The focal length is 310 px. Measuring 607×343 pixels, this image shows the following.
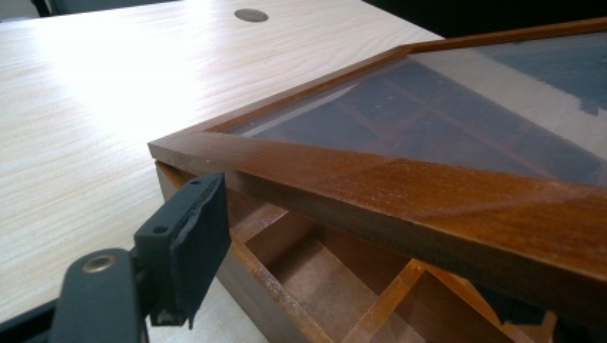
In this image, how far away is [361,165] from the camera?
89mm

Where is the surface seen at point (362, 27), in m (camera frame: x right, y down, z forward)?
(0.093, -0.227, 0.487)

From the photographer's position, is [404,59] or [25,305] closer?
[25,305]

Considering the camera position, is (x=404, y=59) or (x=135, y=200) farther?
(x=404, y=59)

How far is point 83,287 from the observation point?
6.0cm

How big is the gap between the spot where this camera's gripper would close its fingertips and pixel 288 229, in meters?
0.06

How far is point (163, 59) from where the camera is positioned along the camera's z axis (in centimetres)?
33.4

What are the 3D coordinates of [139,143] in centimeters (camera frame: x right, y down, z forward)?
(-12.9, -2.2, 24.3)

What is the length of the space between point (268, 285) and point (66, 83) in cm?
28.2

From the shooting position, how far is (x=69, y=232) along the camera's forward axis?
0.604 ft

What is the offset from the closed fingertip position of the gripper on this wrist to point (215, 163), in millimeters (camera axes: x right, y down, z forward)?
(-42, -10, 1)

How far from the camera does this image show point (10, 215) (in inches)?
7.32

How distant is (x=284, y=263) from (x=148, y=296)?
0.411 ft

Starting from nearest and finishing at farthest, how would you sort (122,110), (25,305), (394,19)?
(25,305)
(122,110)
(394,19)

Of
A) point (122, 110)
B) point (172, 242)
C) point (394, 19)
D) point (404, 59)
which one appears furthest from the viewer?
point (394, 19)

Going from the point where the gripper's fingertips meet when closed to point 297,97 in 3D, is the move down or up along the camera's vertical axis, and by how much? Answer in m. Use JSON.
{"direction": "up", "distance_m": 0.062}

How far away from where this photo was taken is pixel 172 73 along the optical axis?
1.039 ft

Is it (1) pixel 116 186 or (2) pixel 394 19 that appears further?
(2) pixel 394 19

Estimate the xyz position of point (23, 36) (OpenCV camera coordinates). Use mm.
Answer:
(-292, -141, 322)

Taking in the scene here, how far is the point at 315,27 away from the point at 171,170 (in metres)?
0.38

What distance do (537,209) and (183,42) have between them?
1.291ft

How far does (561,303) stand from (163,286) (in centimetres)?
7.5

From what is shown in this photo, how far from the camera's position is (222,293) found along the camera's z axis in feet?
0.57

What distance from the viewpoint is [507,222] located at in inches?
2.30

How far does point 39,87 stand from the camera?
27.0cm

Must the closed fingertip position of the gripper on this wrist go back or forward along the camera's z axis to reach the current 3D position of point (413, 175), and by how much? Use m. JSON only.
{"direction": "back", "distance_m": 0.035}

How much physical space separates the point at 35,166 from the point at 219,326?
0.17 meters
